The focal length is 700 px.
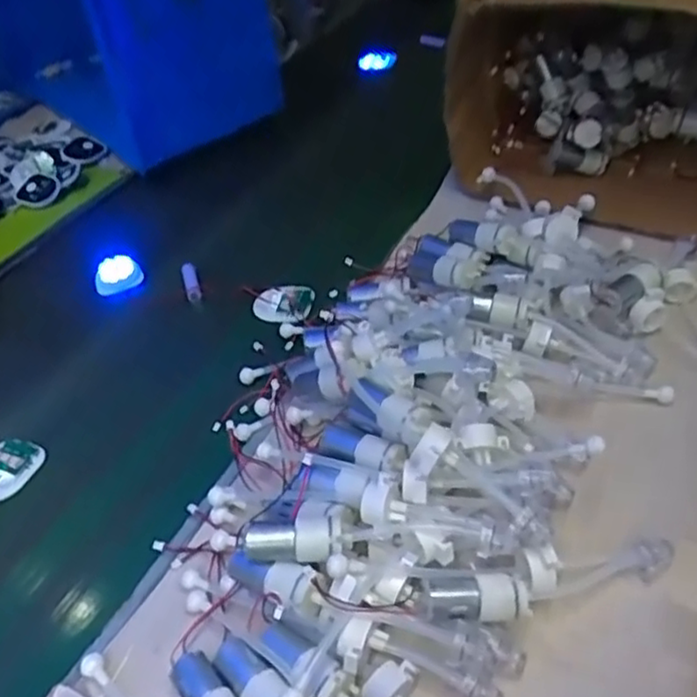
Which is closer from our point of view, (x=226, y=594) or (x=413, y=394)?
(x=226, y=594)

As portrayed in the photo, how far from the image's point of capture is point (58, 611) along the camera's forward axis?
0.537 metres

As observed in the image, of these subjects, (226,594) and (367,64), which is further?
(367,64)

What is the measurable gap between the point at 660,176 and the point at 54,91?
3.357ft

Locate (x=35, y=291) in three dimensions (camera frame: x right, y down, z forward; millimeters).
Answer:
(-339, -62, 760)

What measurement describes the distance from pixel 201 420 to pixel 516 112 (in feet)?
1.627

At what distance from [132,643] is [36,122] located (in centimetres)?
88.7

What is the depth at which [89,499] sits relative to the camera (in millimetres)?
566

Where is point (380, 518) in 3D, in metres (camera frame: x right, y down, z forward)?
(0.020, 0.105, 0.431)

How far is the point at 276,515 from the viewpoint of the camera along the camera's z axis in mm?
469

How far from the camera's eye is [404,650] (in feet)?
1.315

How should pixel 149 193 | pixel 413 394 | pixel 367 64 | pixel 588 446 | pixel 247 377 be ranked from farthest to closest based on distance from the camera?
pixel 367 64 > pixel 149 193 > pixel 247 377 > pixel 413 394 > pixel 588 446

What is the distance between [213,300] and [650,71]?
50.9 cm

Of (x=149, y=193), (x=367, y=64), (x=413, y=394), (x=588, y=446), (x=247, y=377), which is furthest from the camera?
(x=367, y=64)

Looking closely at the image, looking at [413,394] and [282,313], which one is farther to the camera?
[282,313]

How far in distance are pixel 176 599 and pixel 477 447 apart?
222 mm

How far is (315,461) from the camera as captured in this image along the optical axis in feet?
1.546

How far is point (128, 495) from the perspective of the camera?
56.8cm

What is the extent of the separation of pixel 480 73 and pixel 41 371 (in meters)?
0.516

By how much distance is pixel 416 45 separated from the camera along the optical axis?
1.110 metres

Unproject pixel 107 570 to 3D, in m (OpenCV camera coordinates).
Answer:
(-0.188, 0.173, 0.546)

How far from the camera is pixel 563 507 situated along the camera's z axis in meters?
0.479

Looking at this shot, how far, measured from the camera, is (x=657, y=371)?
53.8 cm
